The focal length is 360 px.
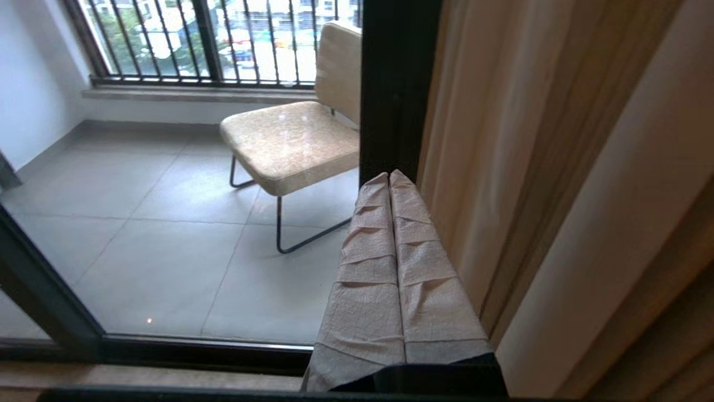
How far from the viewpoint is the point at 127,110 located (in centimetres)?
212.5

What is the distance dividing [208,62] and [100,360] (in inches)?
61.82

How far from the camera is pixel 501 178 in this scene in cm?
42.4

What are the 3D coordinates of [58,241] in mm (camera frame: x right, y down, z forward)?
(-1319, 137, 1560)

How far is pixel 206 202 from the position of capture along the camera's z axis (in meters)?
1.72

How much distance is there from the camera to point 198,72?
206.9 centimetres

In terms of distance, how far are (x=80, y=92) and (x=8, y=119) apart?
1.363 ft

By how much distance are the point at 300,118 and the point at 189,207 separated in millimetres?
680

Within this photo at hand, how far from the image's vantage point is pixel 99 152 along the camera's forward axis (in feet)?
6.62

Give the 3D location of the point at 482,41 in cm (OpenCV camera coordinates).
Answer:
(13.7, -18.8, 39.8)

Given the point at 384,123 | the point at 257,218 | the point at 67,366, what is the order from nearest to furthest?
the point at 384,123 → the point at 67,366 → the point at 257,218

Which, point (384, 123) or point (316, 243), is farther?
point (316, 243)

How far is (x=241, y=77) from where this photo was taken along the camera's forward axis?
2054 millimetres

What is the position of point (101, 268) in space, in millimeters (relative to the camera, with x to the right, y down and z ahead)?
(-1055, 238, 1457)

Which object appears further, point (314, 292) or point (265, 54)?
point (265, 54)

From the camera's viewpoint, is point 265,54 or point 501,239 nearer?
point 501,239

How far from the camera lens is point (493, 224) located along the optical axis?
45.7 cm

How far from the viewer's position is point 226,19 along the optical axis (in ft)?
6.07

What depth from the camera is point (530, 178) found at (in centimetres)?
39.7

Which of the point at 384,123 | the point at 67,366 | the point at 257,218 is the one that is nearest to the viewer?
the point at 384,123

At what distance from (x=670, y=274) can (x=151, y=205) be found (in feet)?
6.20

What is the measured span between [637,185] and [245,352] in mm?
1133

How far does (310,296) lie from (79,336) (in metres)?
0.71
